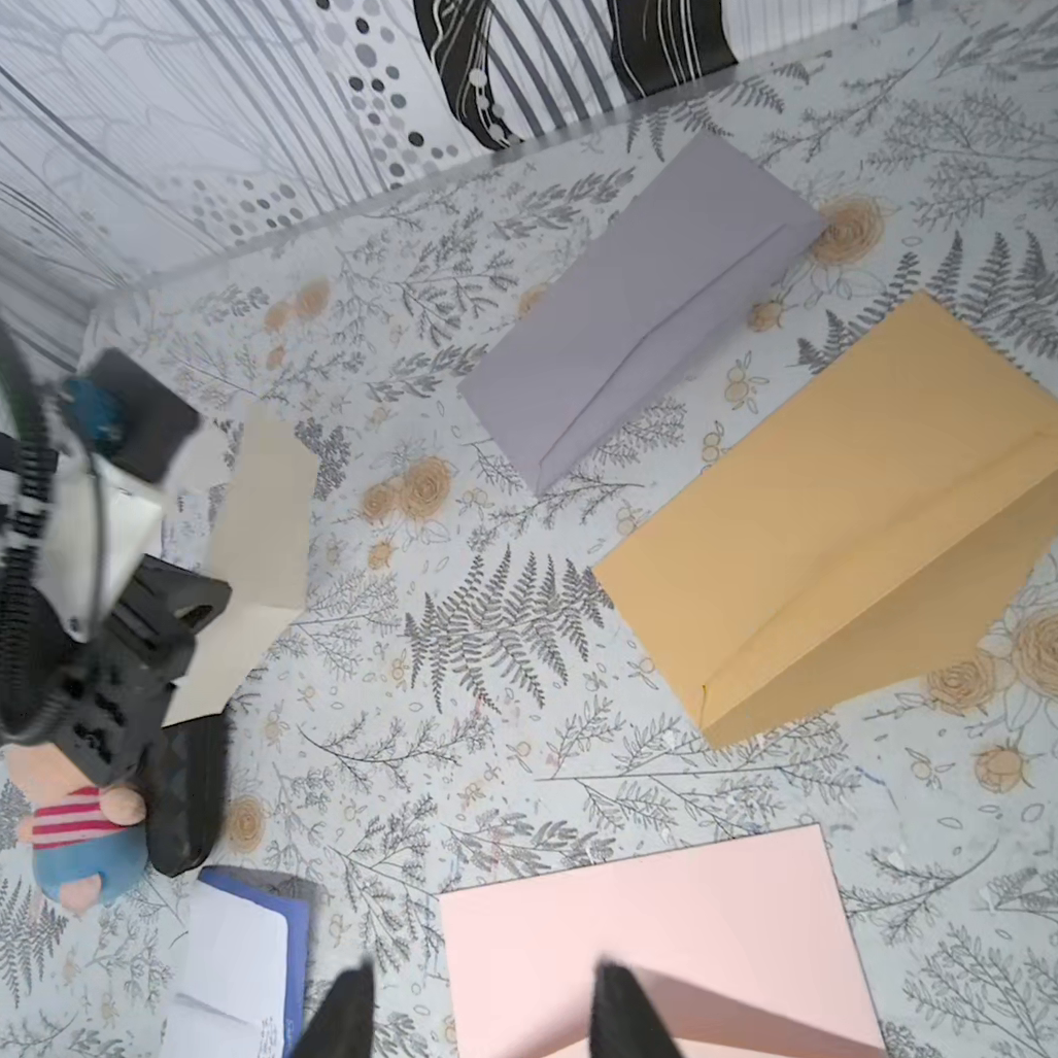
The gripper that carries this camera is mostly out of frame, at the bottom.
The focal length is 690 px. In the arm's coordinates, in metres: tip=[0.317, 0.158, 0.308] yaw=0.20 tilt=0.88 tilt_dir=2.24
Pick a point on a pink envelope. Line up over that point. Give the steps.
Pink envelope: pixel (727, 922)
Where the gripper would land: (766, 885)
Offset right in the picture ≈ -0.020 m
Offset up in the picture ≈ -0.017 m
Picture right, in the arm's axes = (cos(yaw), sin(yaw)) = (cos(0.20), sin(0.20)) = (0.980, 0.199)
Picture up, in the arm's axes = (-sin(yaw), cos(yaw)) = (-0.199, 0.980)
Move = offset right * picture right + offset up * picture up = -0.020 * (0.980, 0.199) + (-0.017) * (-0.199, 0.980) = (-0.016, -0.021) m
New position = tip + move = (0.317, 0.158) + (-0.016, -0.021) = (0.301, 0.137) m
Distance to move = sqrt((-0.016)^2 + (-0.021)^2) = 0.026 m
Lined up already (within 0.02 m)? 0.026 >= 0.02, so no
